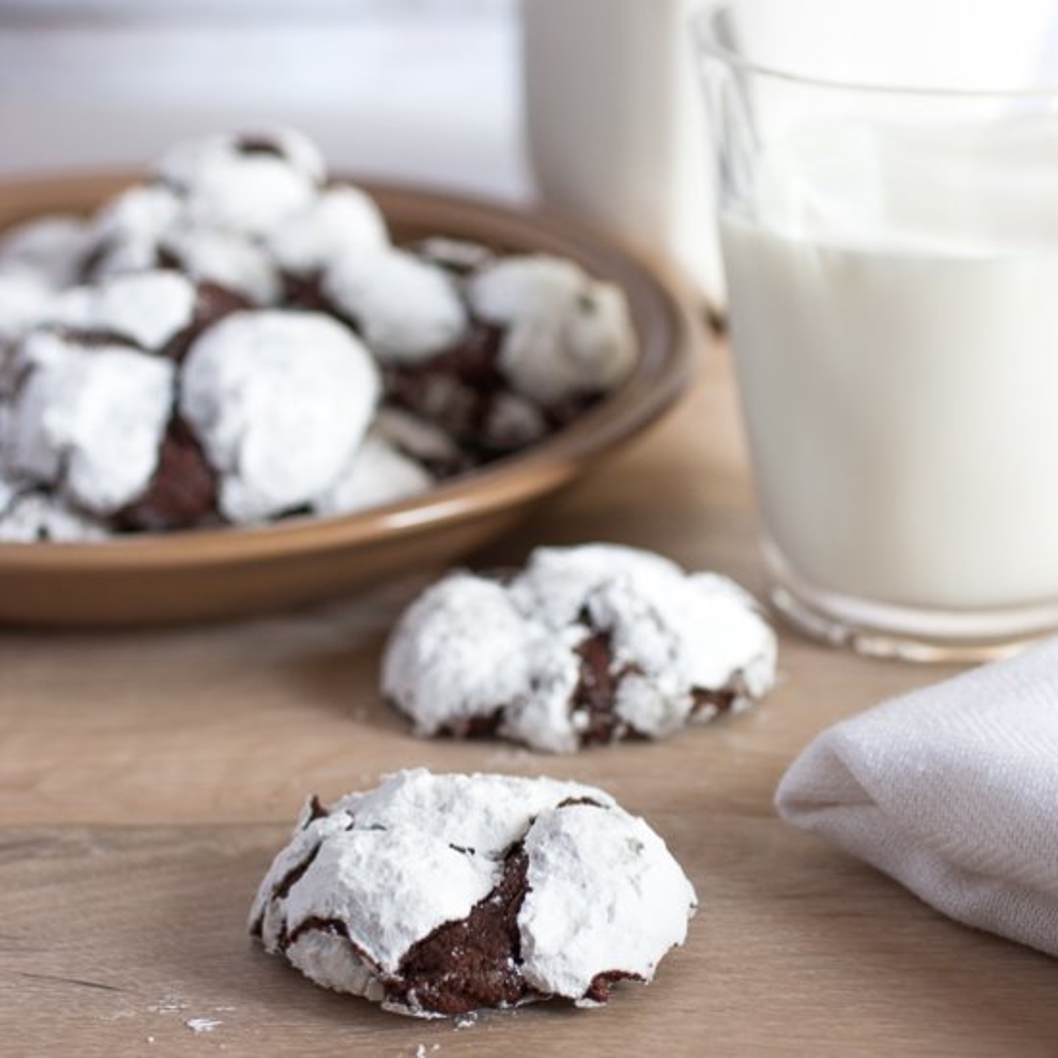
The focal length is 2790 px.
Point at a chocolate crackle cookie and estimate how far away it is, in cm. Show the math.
Position in the image: (474, 893)
Edge pixels: (258, 893), (693, 893)
Size in pixels = 693 − 258 = 435 px
Real size ≈ 5.4 cm
Depth = focal length × real size / size in pixels = 2790 × 5.4 / 435 = 34.6 cm
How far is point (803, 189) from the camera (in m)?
0.43
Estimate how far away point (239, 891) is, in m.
0.38
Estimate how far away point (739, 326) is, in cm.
44.5
